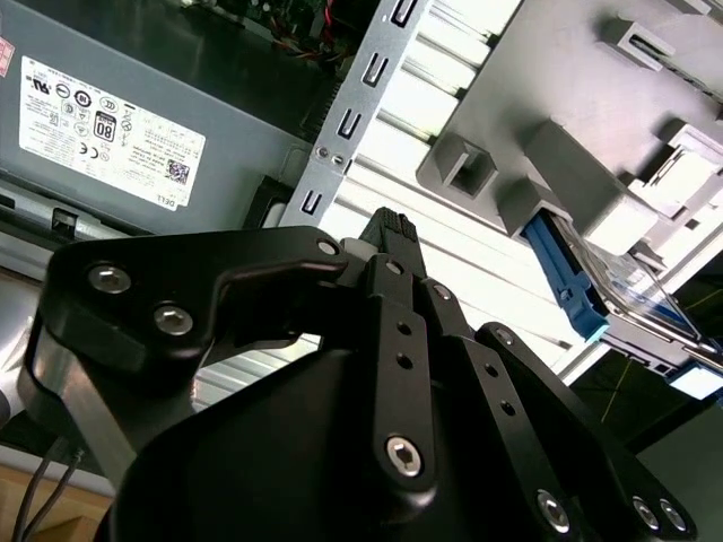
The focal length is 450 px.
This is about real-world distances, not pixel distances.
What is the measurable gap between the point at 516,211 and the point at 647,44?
0.437 ft

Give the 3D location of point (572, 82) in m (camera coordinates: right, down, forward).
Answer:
(0.151, -0.133, 0.316)

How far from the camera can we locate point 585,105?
323 millimetres

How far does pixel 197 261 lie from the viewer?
8.7 centimetres

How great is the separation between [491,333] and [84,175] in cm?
19.6

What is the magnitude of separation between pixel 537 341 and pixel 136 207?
15.40 inches

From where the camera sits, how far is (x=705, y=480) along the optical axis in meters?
1.564

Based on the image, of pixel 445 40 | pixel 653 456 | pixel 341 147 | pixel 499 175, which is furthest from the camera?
pixel 653 456

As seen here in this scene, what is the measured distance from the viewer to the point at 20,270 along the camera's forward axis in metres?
0.437

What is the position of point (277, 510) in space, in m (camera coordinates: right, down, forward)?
(-0.011, 0.031, 0.057)

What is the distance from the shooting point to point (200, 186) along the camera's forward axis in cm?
20.7

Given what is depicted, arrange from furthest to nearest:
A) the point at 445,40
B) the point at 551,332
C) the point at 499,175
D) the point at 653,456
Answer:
the point at 653,456, the point at 551,332, the point at 499,175, the point at 445,40

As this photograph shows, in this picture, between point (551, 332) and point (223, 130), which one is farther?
point (551, 332)

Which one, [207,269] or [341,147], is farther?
[341,147]

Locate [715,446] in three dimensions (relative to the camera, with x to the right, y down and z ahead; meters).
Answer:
(1.259, 0.630, 1.566)

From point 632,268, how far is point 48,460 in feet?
2.283

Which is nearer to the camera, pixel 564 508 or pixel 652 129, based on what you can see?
pixel 564 508

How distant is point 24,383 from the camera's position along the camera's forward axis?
82 millimetres

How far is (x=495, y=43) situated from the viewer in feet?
1.014

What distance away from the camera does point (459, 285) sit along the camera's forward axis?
0.424 metres

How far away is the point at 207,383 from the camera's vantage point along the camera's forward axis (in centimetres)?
51.3

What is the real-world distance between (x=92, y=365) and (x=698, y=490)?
2.102 meters

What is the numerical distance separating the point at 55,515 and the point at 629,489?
1.207 meters
